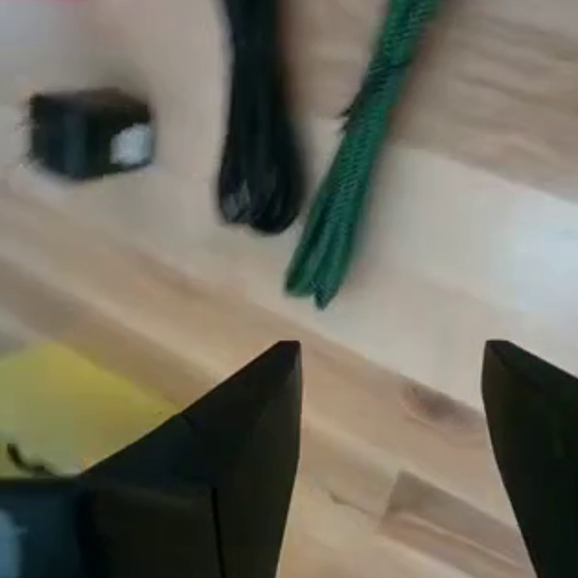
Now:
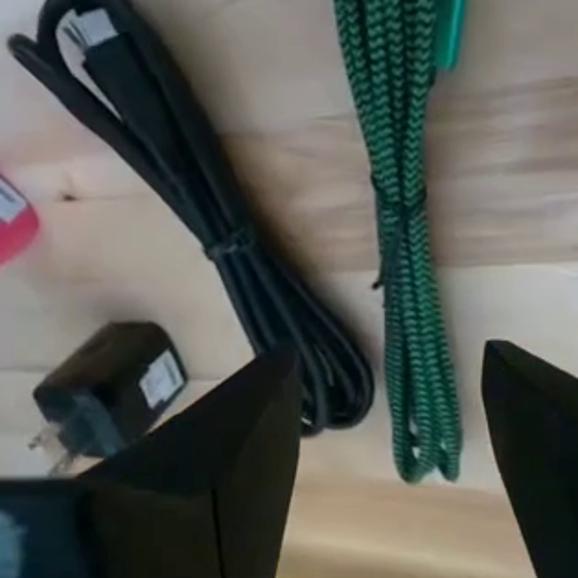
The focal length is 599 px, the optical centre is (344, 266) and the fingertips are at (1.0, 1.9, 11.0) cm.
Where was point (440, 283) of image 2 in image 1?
[384, 152]
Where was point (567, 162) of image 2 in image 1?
[509, 92]
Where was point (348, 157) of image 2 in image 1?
[366, 25]
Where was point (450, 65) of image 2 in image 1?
out of view
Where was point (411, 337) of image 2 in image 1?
[340, 188]
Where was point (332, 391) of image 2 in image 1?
[265, 202]
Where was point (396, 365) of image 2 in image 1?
[320, 207]
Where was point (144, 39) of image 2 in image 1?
out of view
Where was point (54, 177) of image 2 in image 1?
out of view
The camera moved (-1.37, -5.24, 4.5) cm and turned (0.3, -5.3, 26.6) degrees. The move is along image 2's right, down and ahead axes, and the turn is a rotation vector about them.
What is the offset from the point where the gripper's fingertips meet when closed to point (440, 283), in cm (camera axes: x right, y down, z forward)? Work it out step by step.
Match in image 1: (384, 152)
Lens distortion: small
With the camera's turn undone = (384, 152) rotated by (-0.3, 5.3, -26.6) degrees = (383, 136)
Shift in y = 136 - 283 = -147 px
Pixels from centre = 136 - 266 = -130 px
Depth = (focal length × move down - pixels from centre × move ahead) / shift = (599 × (-5.24) - (-130) × 4.5) / (-147) = (-3138.76 - (-585)) / (-147) = -2553.76 / (-147) = 17.4 cm
Right of the camera = (x - centre x) × depth / focal length = (440 - 344) × 17.4 / 599 = 2.8 cm
Down from the camera = (y - centre y) × depth / focal length = (283 - 266) × 17.4 / 599 = 0.5 cm
From the fingertips = (right, down, depth) - fingertips = (2.8, 0.5, 17.4) - (1.0, 1.9, 11.0) = (1.8, -1.4, 6.4) cm
Between the fingers? no
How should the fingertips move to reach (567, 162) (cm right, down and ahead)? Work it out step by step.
Match in image 1: (509, 92)
Lens distortion: small
With the camera's turn undone = (509, 92) rotated by (-0.3, 5.3, -26.6) degrees = (470, 22)
Shift in y = 22 - 162 = -140 px
Pixels from centre = 22 - 266 = -244 px
Depth = (focal length × move down - pixels from centre × move ahead) / shift = (599 × (-5.24) - (-244) × 4.5) / (-140) = (-3138.76 - (-1098)) / (-140) = -2040.76 / (-140) = 14.6 cm
Right of the camera = (x - centre x) × depth / focal length = (567 - 344) × 14.6 / 599 = 5.4 cm
Down from the camera = (y - centre y) × depth / focal length = (162 - 266) × 14.6 / 599 = -2.5 cm
From the fingertips = (right, down, depth) - fingertips = (5.4, -2.5, 14.6) - (1.0, 1.9, 11.0) = (4.4, -4.4, 3.6) cm
Between the fingers? no
